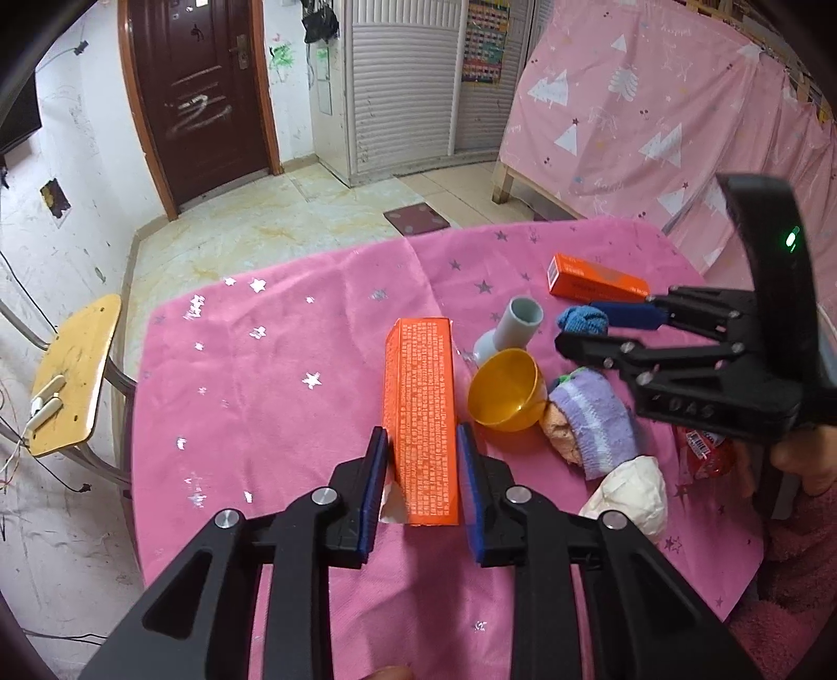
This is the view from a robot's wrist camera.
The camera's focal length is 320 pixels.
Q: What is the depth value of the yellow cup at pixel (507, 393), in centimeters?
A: About 16 cm.
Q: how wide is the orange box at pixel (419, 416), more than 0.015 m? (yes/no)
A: Yes.
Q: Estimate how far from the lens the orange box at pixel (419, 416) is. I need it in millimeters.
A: About 124 mm.
